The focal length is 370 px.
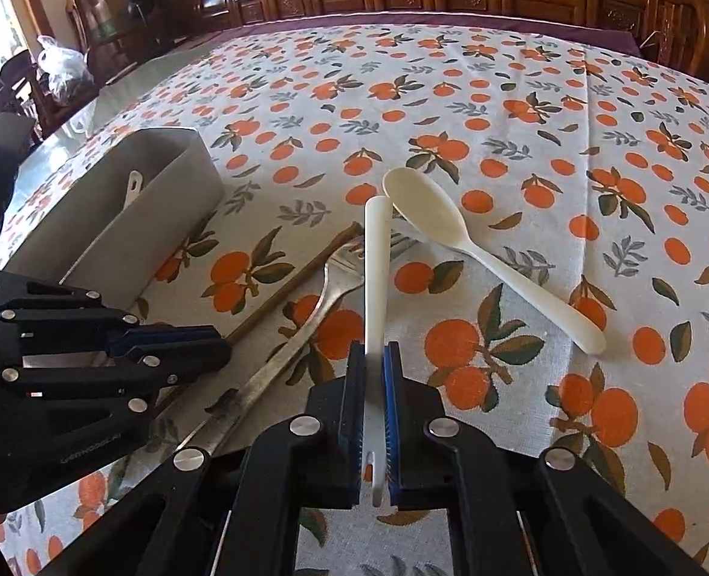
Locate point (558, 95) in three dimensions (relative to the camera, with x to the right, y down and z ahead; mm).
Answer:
(200, -186, 289)

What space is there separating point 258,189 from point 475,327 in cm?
19.0

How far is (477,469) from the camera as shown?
2.54 inches

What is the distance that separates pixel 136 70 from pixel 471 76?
3.054 feet

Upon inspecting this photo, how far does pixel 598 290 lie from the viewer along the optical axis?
0.547 feet

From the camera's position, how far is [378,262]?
15.4 cm

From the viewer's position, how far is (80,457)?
0.265ft

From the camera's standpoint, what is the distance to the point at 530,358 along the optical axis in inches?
6.13

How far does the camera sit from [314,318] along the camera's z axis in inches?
7.23

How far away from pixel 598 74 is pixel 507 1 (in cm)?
79.8

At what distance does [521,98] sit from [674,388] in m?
0.285

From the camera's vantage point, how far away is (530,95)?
0.964ft

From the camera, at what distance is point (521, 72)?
0.328m

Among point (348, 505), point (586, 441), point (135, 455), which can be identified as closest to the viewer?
point (348, 505)

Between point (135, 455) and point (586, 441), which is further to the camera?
point (135, 455)

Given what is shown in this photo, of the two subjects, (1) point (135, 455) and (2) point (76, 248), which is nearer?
(1) point (135, 455)

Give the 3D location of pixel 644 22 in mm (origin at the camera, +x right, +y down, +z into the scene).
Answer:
(814, -736, 595)

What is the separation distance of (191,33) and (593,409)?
213.4 cm

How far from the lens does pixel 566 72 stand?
31.9cm

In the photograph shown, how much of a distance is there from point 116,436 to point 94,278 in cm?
13.6

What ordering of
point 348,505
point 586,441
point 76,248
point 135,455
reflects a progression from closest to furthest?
point 348,505 < point 586,441 < point 135,455 < point 76,248

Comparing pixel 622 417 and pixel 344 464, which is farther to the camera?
pixel 622 417

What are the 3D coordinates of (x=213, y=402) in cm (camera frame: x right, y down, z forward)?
(-7.1, 5.8, 17.3)
